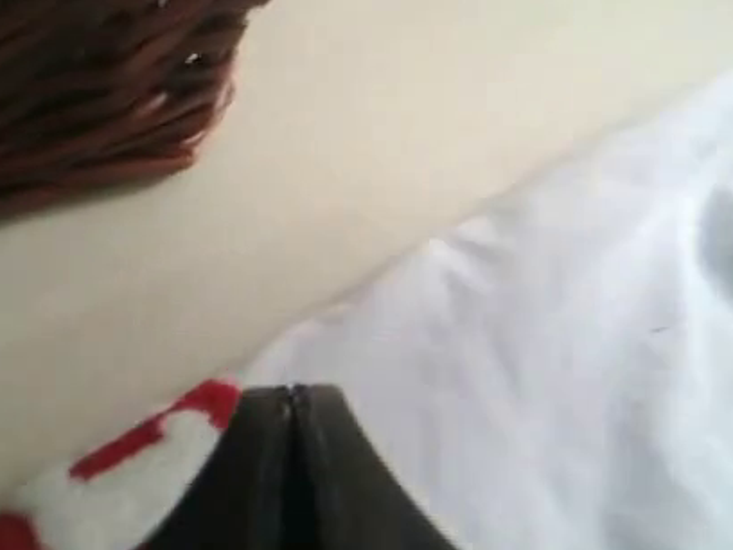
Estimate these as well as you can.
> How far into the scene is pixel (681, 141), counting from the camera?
approximately 35.5 cm
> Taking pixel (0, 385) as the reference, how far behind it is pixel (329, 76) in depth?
approximately 9.9 cm
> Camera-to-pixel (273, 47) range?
approximately 32.1 cm
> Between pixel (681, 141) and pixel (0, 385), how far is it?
approximately 26.5 cm
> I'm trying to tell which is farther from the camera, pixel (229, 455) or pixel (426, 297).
pixel (426, 297)
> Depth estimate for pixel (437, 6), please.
approximately 36.5 cm
